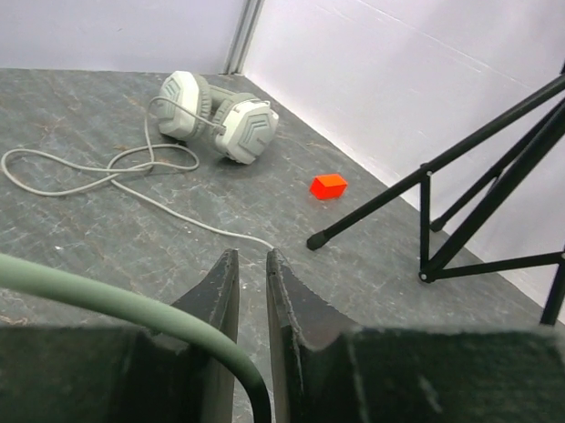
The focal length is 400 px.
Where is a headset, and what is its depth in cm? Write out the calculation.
Pixel: (241, 132)
Edge pixels: (158, 96), (273, 138)
Size in the image = sqrt((273 - 158)^2 + (138 - 96)^2) = 122 px
Physical size ≈ 16.8 cm
Distance from the camera = focal length * physical size / size in the image = 400 * 16.8 / 122 = 55.1 cm
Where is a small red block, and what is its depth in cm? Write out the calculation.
Pixel: (330, 185)
Edge pixels: (311, 188), (346, 184)
Size in the image = sqrt((346 - 311)^2 + (188 - 184)^2) = 35 px
Physical size ≈ 5.5 cm
Distance from the camera = focal length * physical size / size in the image = 400 * 5.5 / 35 = 62.9 cm
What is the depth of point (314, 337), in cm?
6.9
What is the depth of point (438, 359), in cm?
3.2
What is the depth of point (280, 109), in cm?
80.9
